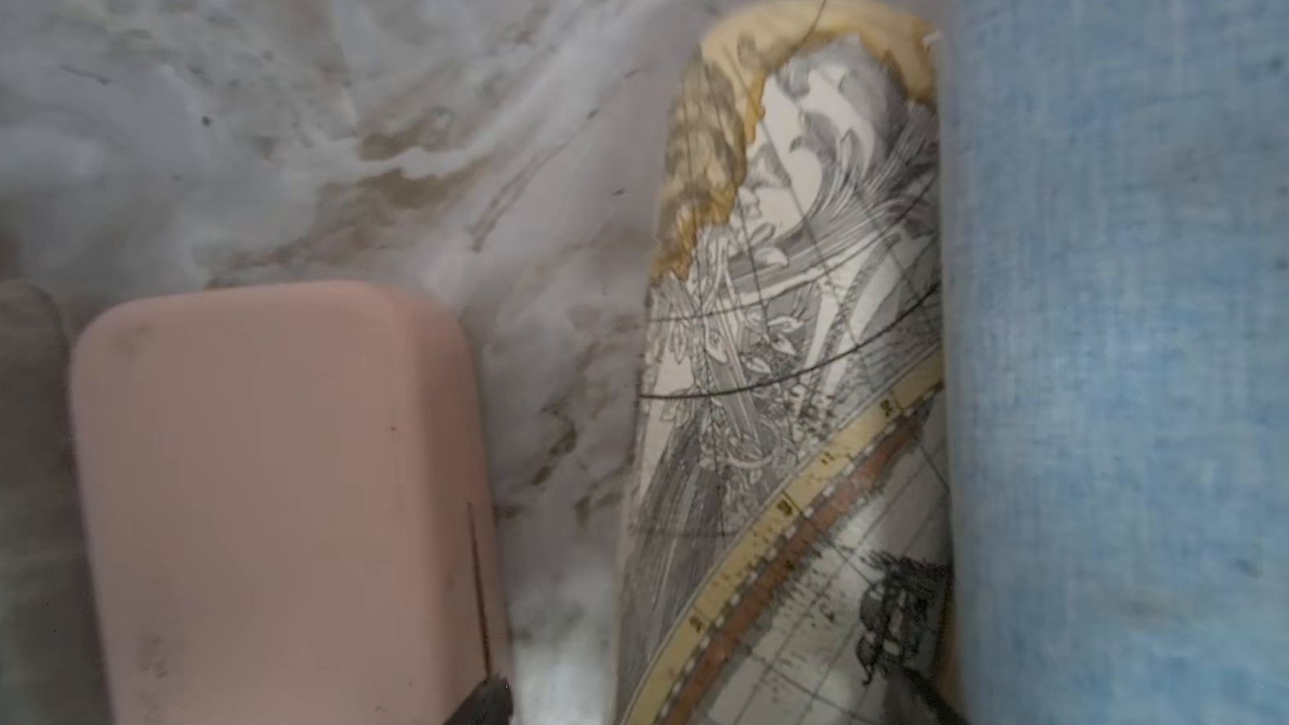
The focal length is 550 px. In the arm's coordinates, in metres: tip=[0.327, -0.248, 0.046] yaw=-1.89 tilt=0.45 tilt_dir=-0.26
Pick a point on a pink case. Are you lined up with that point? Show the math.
Pink case: pixel (279, 527)
Where the gripper would land: (695, 703)
Offset right in the image ≈ -0.078 m
Offset up in the image ≈ 0.028 m
Image right, in the arm's axes = (cos(yaw), sin(yaw)) = (cos(-1.89), sin(-1.89)) = (-0.314, -0.949)
Image up, in the arm's axes = (-sin(yaw), cos(yaw)) = (0.949, -0.314)
Move = offset right × image right + offset up × image up = -0.078 × (-0.314, -0.949) + 0.028 × (0.949, -0.314) = (0.051, 0.065) m
Goal = tip + move = (0.327, -0.248) + (0.051, 0.065) = (0.378, -0.183) m
Distance to move = √(0.051² + 0.065²) = 0.083 m
Lined up (within 0.02 m)? 0.083 ≥ 0.02, so no
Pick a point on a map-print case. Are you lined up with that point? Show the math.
Map-print case: pixel (785, 394)
Where the gripper would land: (695, 703)
Offset right in the image ≈ 0.015 m
Offset up in the image ≈ 0.051 m
Image right, in the arm's axes = (cos(yaw), sin(yaw)) = (cos(-1.89), sin(-1.89)) = (-0.314, -0.949)
Image up, in the arm's axes = (-sin(yaw), cos(yaw)) = (0.949, -0.314)
Move = offset right × image right + offset up × image up = 0.015 × (-0.314, -0.949) + 0.051 × (0.949, -0.314) = (0.044, -0.030) m
Goal = tip + move = (0.327, -0.248) + (0.044, -0.030) = (0.371, -0.278) m
Distance to move = √(0.044² + (-0.030)²) = 0.053 m
Lined up (within 0.02 m)? 0.053 ≥ 0.02, so no
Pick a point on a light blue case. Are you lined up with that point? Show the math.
Light blue case: pixel (1207, 394)
Where the gripper would land: (695, 703)
Offset right in the image ≈ 0.059 m
Offset up in the image ≈ 0.051 m
Image right, in the arm's axes = (cos(yaw), sin(yaw)) = (cos(-1.89), sin(-1.89)) = (-0.314, -0.949)
Image up, in the arm's axes = (-sin(yaw), cos(yaw)) = (0.949, -0.314)
Move = offset right × image right + offset up × image up = 0.059 × (-0.314, -0.949) + 0.051 × (0.949, -0.314) = (0.030, -0.072) m
Goal = tip + move = (0.327, -0.248) + (0.030, -0.072) = (0.357, -0.320) m
Distance to move = √(0.030² + (-0.072)²) = 0.078 m
Lined up (within 0.02 m)? 0.078 ≥ 0.02, so no
